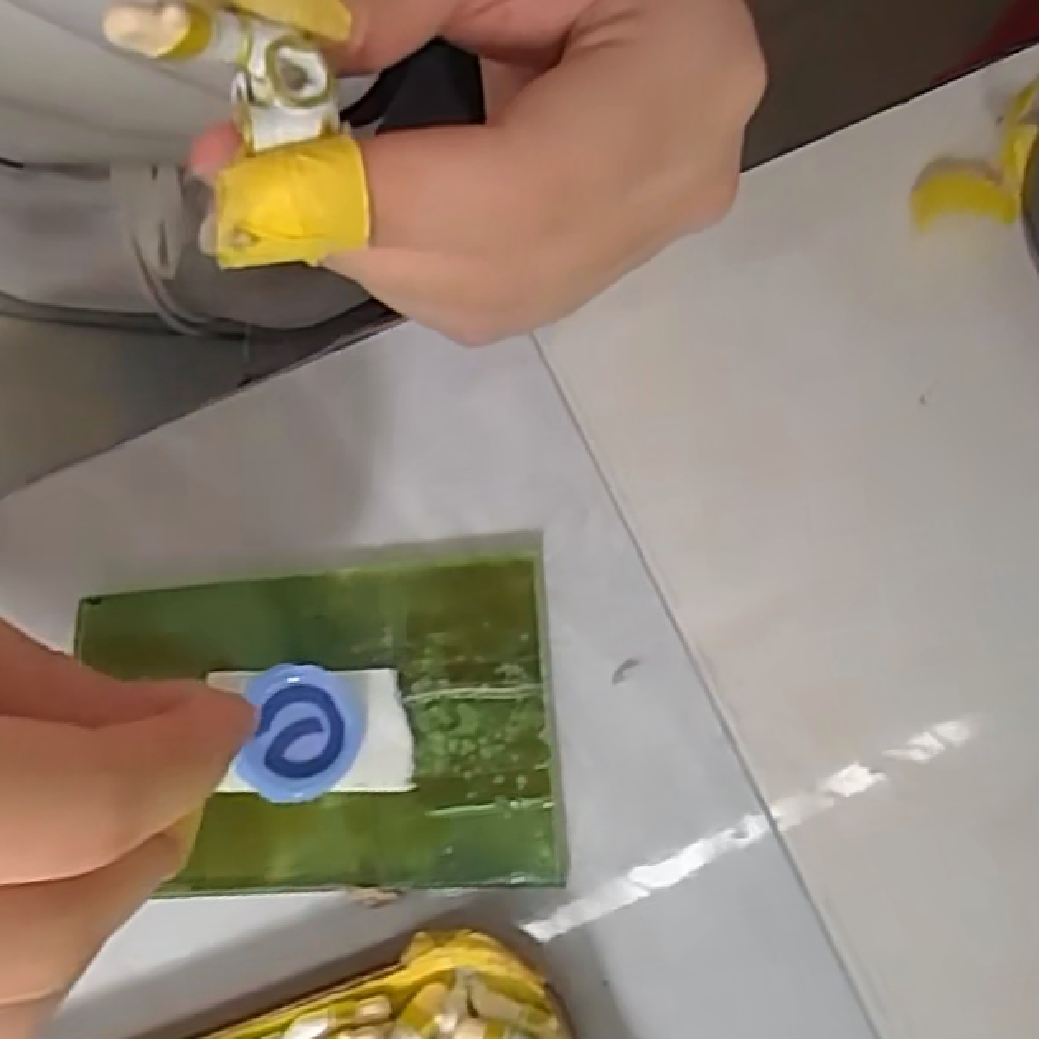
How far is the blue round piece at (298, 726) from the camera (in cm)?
19.9
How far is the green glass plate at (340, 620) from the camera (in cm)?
20.4
